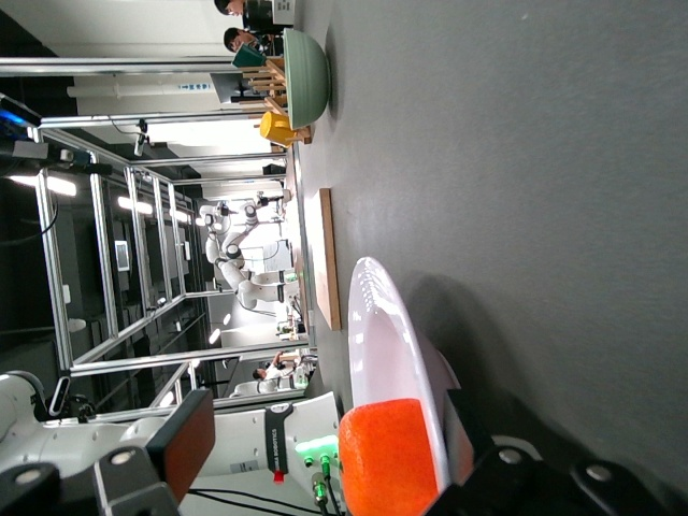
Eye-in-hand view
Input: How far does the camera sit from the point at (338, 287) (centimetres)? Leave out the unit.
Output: 67.9
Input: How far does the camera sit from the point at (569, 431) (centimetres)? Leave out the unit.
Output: 12.8
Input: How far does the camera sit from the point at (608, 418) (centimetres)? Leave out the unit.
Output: 11.1
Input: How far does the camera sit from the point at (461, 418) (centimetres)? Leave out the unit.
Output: 12.6
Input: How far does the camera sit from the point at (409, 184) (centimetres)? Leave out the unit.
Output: 26.5
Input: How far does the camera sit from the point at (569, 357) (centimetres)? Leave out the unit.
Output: 12.6
